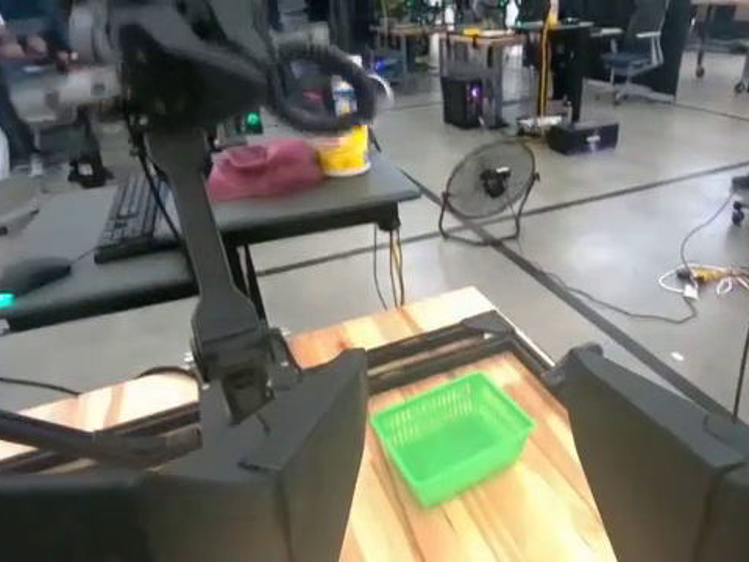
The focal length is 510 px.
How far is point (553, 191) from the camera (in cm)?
366.3
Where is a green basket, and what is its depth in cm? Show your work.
Location: (453, 434)
Opposite edges: (396, 464), (511, 401)
Size in pixels = √((511 − 396)² + (464 − 401)²) = 131 px
Physical size ≈ 14.9 cm
Depth = focal length × physical size ÷ size in pixels = 510 × 14.9 ÷ 131 = 58.0 cm
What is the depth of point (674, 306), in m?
2.32
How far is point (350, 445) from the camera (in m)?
0.09
